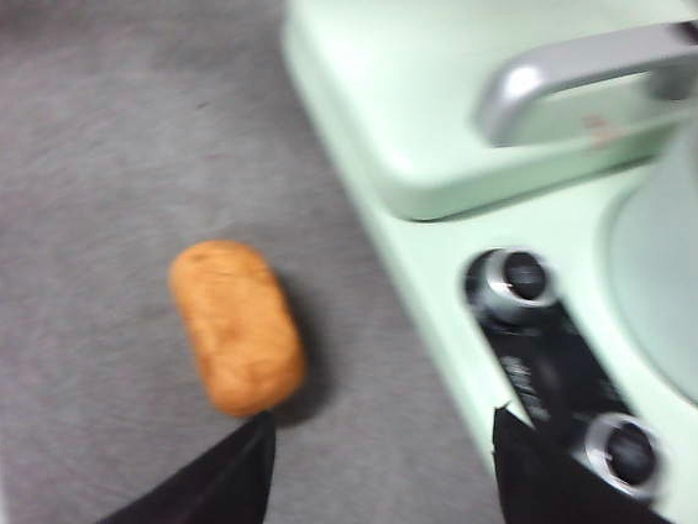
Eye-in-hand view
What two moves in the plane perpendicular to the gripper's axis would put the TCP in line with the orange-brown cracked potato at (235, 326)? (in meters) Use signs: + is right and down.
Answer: (-0.069, 0.035)
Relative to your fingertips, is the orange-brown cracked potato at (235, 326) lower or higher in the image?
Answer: higher
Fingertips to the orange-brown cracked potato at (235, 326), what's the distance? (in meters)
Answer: 0.152
